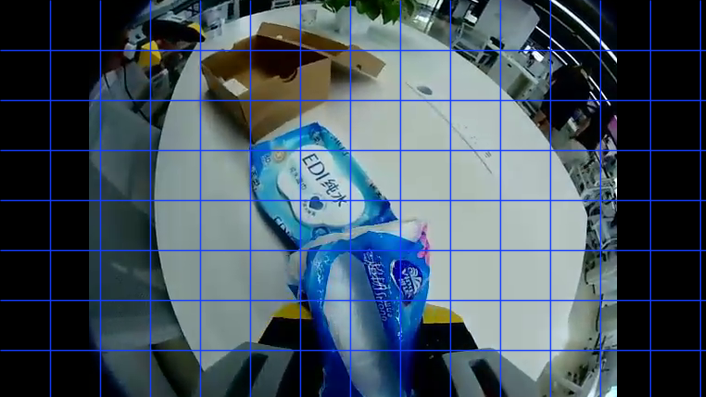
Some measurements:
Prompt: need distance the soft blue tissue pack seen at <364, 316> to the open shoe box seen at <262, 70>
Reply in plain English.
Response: That's roughly 0.513 meters.

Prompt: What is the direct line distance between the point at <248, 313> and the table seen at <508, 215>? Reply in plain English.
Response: They're about 0.425 meters apart.

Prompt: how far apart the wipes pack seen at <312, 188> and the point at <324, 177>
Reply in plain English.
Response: Close to 0.019 meters.

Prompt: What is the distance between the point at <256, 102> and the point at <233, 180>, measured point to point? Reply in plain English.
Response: ~0.109 meters

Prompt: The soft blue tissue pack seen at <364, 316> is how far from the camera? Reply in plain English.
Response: I'd say 0.067 meters.

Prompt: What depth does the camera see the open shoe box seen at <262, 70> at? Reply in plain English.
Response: I'd say 0.363 meters.

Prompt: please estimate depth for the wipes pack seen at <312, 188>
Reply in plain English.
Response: I'd estimate 0.206 meters.

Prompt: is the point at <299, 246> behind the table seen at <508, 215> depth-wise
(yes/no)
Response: No

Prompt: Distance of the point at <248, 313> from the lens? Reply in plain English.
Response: Roughly 0.166 meters from the viewpoint.

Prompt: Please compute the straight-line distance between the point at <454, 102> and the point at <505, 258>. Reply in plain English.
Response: roughly 0.381 meters

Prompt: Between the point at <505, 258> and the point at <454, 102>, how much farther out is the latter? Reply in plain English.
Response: Something like 0.170 meters.

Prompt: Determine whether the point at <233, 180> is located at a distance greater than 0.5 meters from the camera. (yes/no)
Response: No

